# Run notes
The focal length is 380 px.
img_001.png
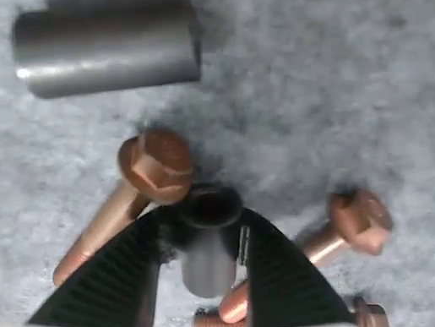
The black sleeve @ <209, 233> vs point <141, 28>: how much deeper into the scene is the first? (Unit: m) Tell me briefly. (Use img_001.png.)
By about 0.022 meters.
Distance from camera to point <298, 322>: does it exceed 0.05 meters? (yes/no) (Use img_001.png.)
Yes.
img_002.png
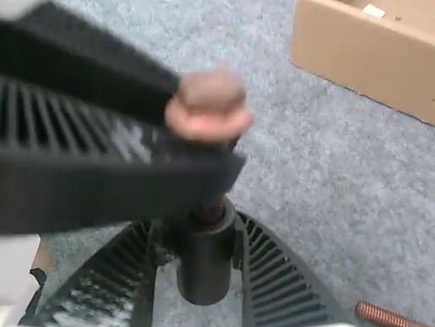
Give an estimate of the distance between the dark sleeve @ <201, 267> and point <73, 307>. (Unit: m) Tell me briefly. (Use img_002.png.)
I get 0.044 meters.
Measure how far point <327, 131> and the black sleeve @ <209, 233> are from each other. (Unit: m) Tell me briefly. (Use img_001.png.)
I get 0.045 meters.
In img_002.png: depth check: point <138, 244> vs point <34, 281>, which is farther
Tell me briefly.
The farther one is point <34, 281>.
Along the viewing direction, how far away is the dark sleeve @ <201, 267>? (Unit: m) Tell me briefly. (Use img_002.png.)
The depth is 0.119 meters.
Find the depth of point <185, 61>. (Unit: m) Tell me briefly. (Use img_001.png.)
Somewhere near 0.090 meters.
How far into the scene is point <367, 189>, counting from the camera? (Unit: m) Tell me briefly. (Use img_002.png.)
0.263 meters.
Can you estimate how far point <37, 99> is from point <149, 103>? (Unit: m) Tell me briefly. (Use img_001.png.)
I'd say 0.032 meters.
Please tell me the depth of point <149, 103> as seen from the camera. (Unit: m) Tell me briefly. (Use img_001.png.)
Roughly 0.108 meters.
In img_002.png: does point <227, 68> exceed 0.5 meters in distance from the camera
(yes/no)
No.
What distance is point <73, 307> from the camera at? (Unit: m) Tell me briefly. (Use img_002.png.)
It's roughly 0.083 meters from the lens.
